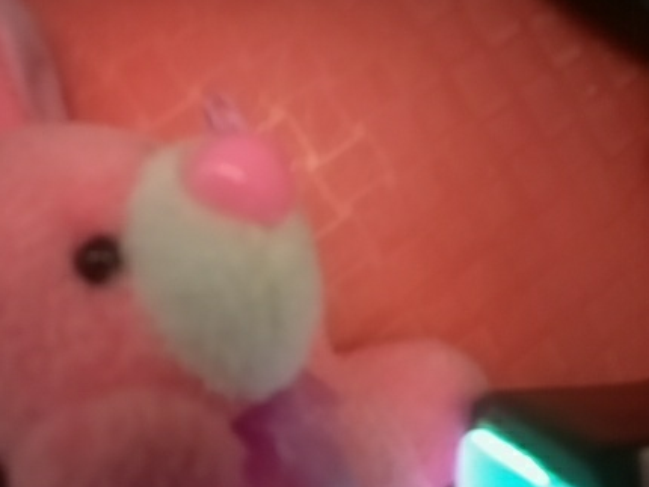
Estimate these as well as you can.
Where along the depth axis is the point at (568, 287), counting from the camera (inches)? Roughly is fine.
about 3 inches
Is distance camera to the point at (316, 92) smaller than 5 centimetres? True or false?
false
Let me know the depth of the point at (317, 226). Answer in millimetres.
about 70 millimetres
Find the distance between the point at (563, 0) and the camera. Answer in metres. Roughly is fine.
about 0.08 metres
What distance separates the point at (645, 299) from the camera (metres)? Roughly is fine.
about 0.08 metres
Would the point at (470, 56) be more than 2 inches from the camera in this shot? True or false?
true
